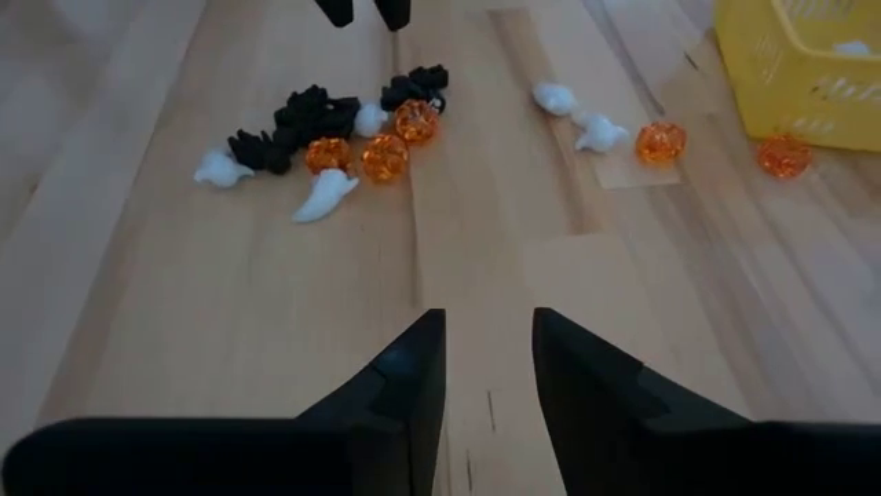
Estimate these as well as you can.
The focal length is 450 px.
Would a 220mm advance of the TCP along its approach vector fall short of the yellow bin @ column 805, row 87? No.
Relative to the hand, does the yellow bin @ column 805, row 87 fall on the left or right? Right.
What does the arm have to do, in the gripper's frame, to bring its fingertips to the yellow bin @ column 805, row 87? Right 154mm, up 54mm, forward 121mm.
